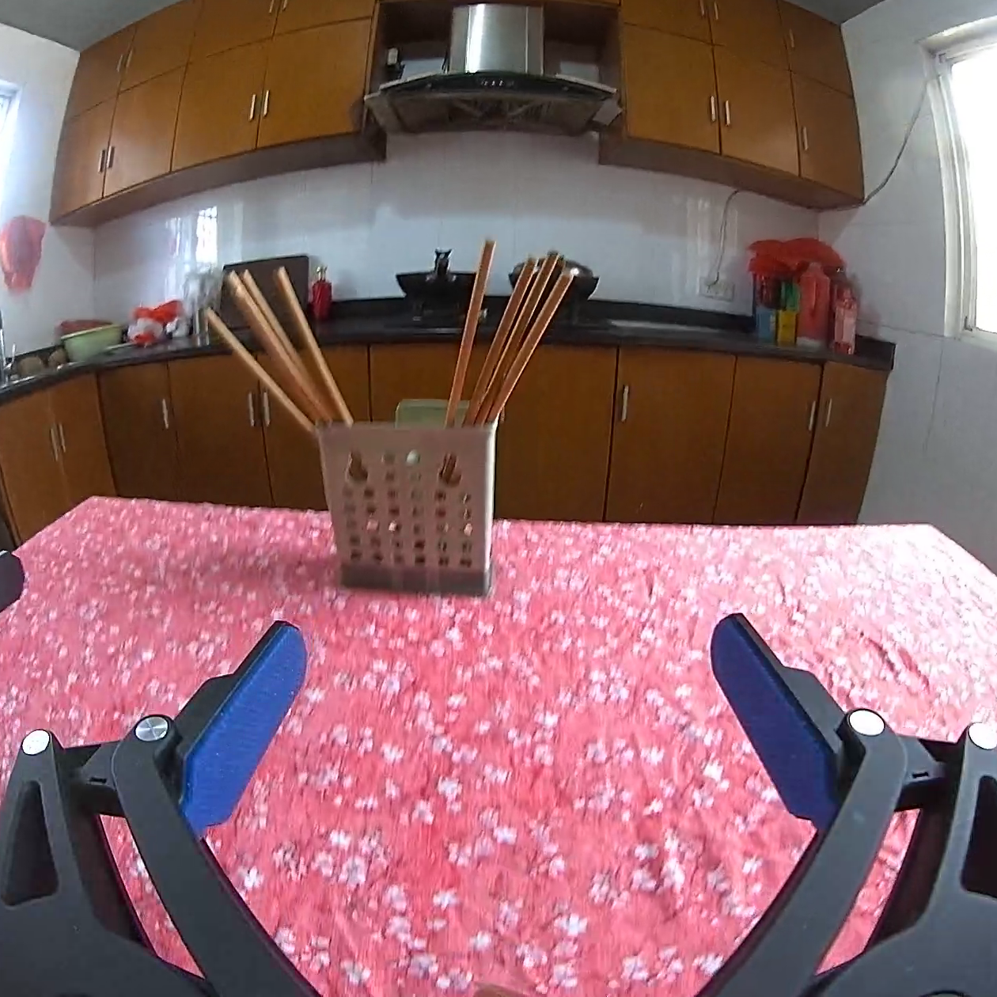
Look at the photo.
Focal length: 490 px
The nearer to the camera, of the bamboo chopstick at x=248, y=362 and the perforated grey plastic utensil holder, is the bamboo chopstick.
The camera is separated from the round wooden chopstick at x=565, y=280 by 277 mm.
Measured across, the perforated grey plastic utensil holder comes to 129 mm.
